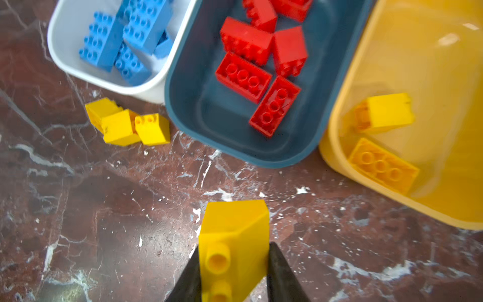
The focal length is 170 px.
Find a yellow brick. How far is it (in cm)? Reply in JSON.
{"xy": [151, 124], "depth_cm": 21.5}
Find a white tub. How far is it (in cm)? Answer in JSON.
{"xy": [73, 17], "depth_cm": 21.0}
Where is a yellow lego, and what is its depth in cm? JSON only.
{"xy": [234, 238], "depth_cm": 7.0}
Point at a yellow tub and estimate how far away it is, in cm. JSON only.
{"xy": [420, 52], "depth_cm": 21.2}
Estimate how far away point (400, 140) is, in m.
0.207
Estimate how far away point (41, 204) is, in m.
0.252
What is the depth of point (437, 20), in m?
0.211
